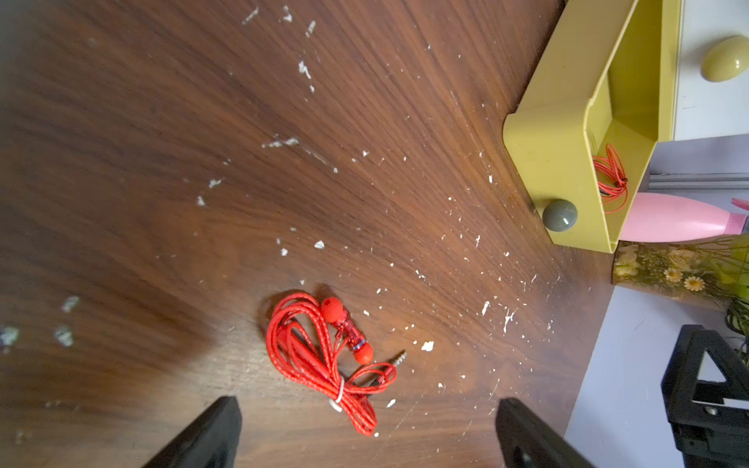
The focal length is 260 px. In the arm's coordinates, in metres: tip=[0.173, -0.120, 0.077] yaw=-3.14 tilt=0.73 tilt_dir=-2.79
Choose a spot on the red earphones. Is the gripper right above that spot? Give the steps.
Red earphones: at (320, 355)
Going straight down, the gripper lands at: (307, 339)
Offset right in the image ≈ 0.007 m
Offset up in the image ≈ -0.012 m
Image right, in the arm's axes = (cos(yaw), sin(yaw)) = (cos(-3.14), sin(-3.14)) = (-1.000, -0.002)
Image up, in the arm's axes = (-sin(yaw), cos(yaw)) = (0.002, -1.000)
Move = offset right * image right + offset up * image up = 0.007 * (-1.000, -0.002) + (-0.012) * (0.002, -1.000) = (-0.007, 0.012) m
New position = tip + move = (0.173, -0.120) + (-0.007, 0.012) = (0.166, -0.108) m
Distance to move = sqrt((-0.007)^2 + 0.012^2) = 0.014 m
Lined up (within 0.02 m)? 0.014 < 0.02, so yes
